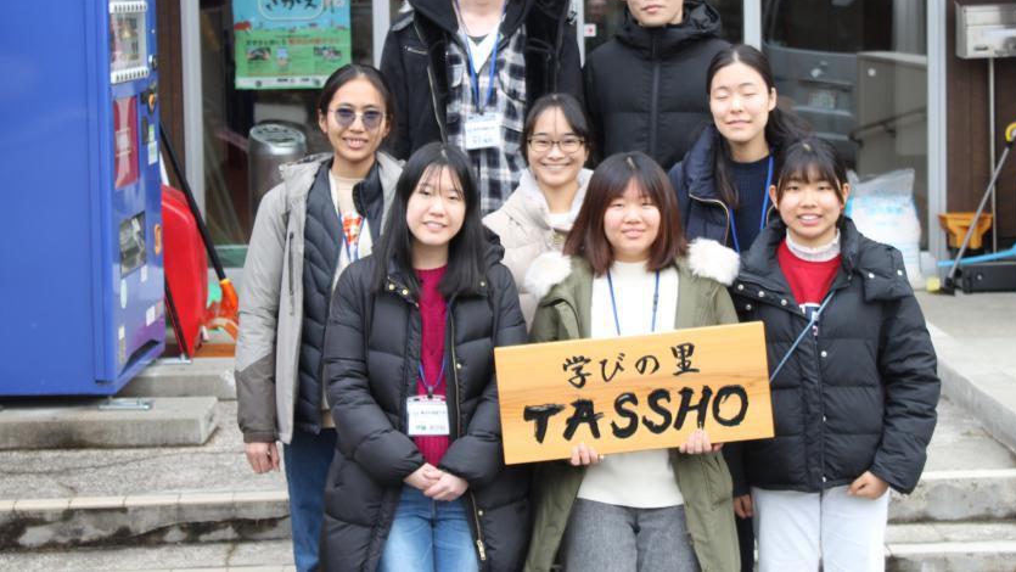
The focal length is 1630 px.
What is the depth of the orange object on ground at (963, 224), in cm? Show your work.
Opposite edges: (939, 222), (993, 222)
Physical size ≈ 28.2 cm
Size in pixels = 993 − 939 = 54 px
Distance from the camera = focal length × physical size / size in pixels = 1630 × 28.2 / 54 = 851.2 cm
